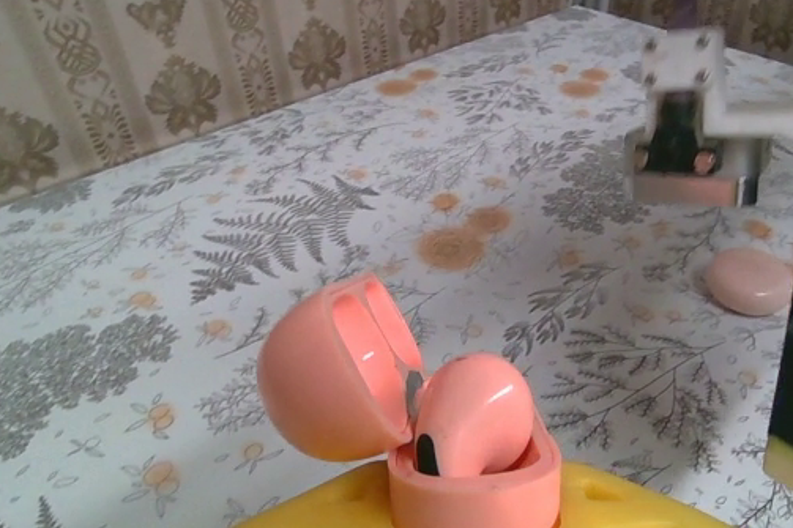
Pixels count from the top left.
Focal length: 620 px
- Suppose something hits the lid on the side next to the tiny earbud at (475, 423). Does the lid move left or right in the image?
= left
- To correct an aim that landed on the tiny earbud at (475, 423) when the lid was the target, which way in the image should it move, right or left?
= left
